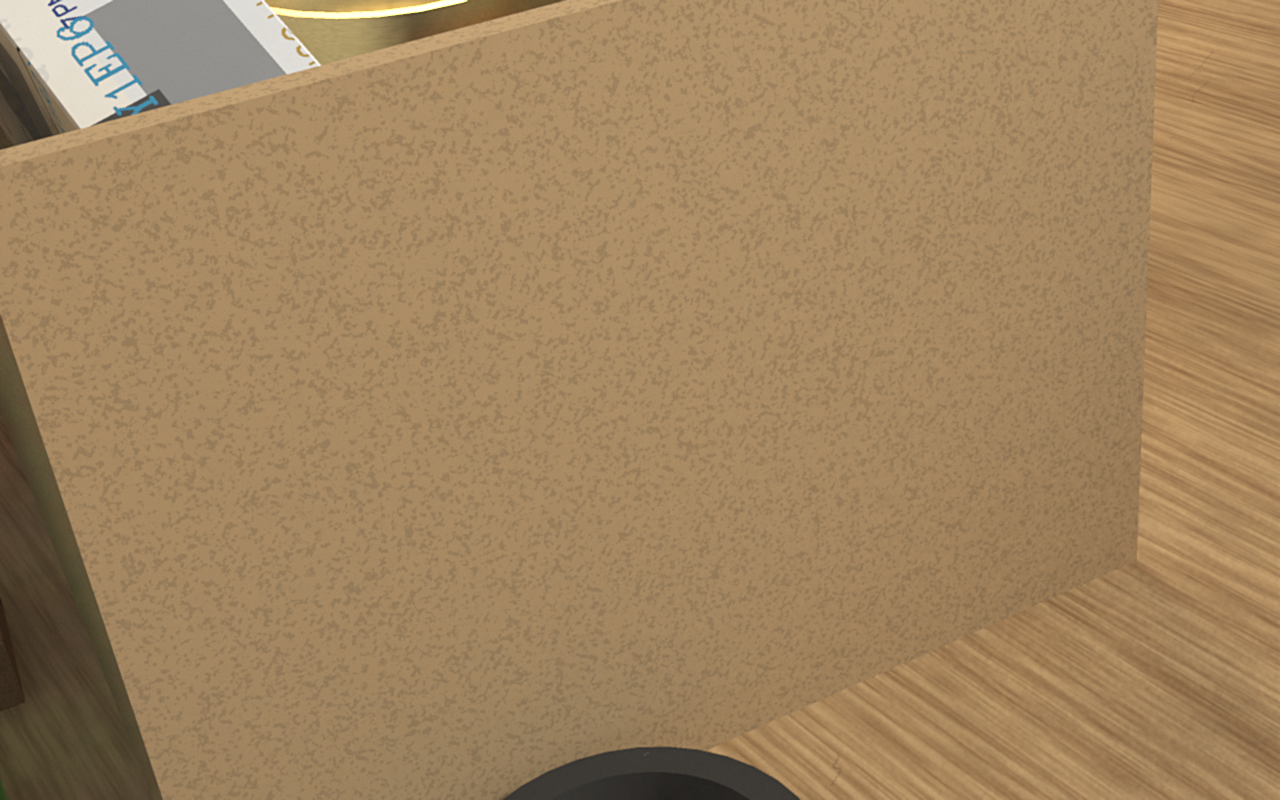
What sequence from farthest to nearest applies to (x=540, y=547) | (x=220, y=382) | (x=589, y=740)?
(x=589, y=740) → (x=540, y=547) → (x=220, y=382)

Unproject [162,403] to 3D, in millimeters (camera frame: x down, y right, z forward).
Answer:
(1, -103, 379)

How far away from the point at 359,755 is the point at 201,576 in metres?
0.07

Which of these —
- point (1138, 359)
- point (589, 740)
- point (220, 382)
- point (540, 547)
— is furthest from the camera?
point (1138, 359)

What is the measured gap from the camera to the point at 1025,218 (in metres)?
0.47

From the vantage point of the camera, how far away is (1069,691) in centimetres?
50.4

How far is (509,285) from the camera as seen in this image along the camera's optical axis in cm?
40.7

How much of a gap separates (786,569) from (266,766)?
0.490ft

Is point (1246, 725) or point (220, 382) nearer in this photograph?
point (220, 382)

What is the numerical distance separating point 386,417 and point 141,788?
0.18 m

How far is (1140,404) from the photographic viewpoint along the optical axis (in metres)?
0.52

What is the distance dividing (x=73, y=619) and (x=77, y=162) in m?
0.28

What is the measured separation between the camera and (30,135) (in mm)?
579

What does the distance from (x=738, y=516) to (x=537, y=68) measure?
141 millimetres

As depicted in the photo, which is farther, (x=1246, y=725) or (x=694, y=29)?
(x=1246, y=725)

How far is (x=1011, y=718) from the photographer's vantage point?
497 mm

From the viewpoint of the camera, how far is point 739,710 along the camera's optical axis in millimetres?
499

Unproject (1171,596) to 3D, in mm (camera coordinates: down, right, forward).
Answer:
(60, 163, 536)

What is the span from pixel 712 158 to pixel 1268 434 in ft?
0.93

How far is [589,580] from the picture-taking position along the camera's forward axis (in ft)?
1.49

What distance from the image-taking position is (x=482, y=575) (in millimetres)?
438

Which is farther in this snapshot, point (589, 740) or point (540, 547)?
point (589, 740)

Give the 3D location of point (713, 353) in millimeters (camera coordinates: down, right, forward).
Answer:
(-12, 19, 442)
